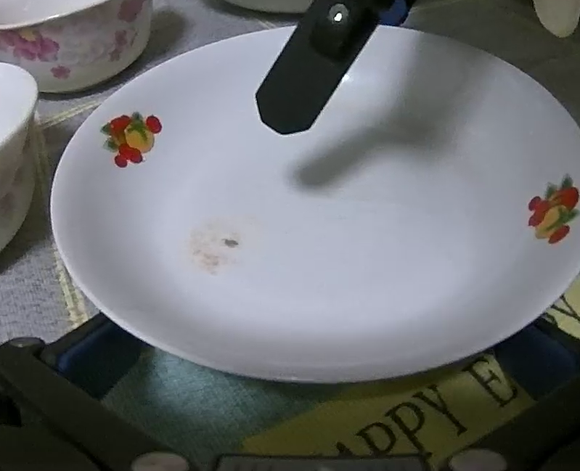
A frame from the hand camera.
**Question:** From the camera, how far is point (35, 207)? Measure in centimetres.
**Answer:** 21.1

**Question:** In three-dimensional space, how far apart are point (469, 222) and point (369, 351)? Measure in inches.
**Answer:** 2.6

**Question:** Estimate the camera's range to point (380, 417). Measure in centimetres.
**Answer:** 13.8

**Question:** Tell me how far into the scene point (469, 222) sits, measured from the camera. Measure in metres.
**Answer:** 0.175

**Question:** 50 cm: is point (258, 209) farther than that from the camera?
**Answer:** No.

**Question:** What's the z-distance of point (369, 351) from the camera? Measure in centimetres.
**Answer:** 13.7

